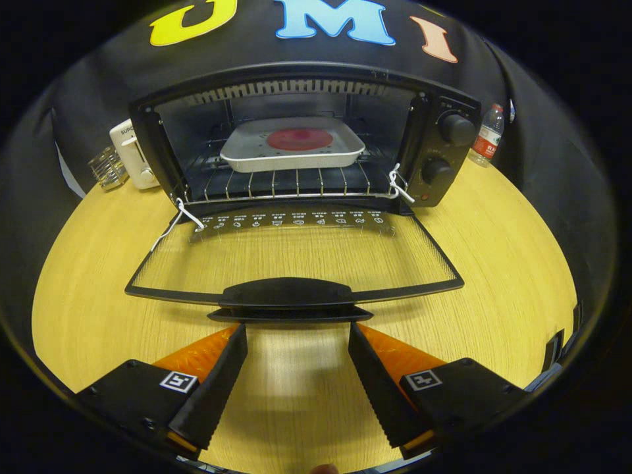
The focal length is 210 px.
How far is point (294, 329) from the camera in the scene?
0.146 m

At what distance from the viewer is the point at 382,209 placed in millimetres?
216

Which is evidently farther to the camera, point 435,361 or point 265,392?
point 265,392

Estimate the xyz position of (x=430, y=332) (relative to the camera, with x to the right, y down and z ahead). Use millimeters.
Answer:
(98, 91, 140)

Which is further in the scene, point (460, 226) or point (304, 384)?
point (460, 226)

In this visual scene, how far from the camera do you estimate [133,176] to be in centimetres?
21.8

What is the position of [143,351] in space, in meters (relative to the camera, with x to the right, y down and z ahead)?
(-0.153, 0.120, 0.111)

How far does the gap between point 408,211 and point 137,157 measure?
1.173ft

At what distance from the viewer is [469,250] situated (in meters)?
0.192

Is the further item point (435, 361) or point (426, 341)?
point (426, 341)

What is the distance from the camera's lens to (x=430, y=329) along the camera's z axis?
0.467ft

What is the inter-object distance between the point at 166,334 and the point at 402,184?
0.892ft

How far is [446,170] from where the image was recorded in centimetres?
16.6

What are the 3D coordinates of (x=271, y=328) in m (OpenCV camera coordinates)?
(-0.033, 0.080, 0.146)

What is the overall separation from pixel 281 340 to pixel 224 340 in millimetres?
45

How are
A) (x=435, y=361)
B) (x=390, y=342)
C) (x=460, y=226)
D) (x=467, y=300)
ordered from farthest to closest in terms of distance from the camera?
(x=460, y=226)
(x=467, y=300)
(x=390, y=342)
(x=435, y=361)

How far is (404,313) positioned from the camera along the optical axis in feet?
0.509

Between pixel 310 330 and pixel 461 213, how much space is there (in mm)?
241

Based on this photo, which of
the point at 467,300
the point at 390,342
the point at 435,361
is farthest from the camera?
the point at 467,300

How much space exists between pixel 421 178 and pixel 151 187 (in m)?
0.370

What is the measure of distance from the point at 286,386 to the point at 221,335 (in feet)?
0.214

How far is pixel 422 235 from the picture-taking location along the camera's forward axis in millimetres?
191

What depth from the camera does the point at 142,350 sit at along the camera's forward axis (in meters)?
0.112
